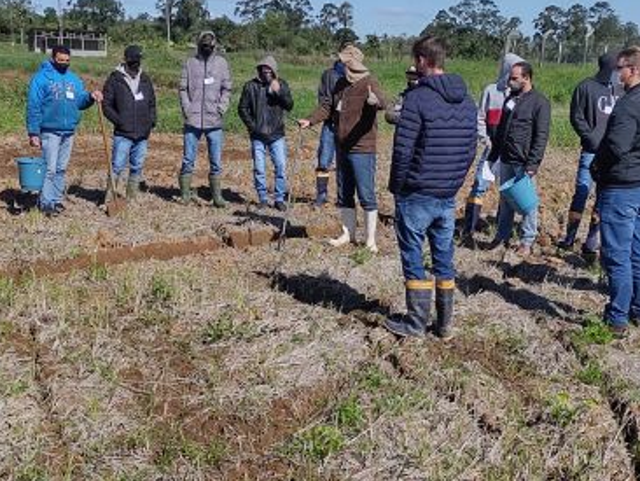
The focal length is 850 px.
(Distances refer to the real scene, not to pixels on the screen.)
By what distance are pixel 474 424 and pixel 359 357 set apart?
108 cm

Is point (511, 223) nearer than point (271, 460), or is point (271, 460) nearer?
point (271, 460)

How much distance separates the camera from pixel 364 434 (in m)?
4.60

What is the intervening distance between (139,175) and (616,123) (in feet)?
19.0

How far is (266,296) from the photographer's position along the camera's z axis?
683 cm

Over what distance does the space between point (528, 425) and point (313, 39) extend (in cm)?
5409

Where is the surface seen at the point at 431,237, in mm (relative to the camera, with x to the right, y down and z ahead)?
(760, -28, 5897)

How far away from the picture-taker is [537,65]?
38.9m

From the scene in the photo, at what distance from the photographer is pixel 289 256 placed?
26.6 feet

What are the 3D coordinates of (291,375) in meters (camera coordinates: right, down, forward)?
(-0.18, 0.83, 5.38)

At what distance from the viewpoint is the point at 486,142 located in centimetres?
893

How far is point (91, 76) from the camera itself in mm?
30946

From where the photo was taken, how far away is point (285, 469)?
4.35 metres

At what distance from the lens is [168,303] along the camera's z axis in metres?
6.57

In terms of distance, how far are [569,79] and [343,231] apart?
83.6 ft

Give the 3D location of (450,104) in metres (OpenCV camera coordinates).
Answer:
(0.86, -0.90, 5.59)

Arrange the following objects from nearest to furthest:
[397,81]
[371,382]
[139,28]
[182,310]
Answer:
[371,382] → [182,310] → [397,81] → [139,28]

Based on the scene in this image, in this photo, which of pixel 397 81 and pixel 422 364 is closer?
pixel 422 364

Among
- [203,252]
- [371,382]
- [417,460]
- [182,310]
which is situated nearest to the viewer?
[417,460]

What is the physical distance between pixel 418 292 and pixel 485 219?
14.9ft

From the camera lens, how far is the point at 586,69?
35792mm

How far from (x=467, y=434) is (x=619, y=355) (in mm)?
1712

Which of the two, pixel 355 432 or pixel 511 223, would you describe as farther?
pixel 511 223
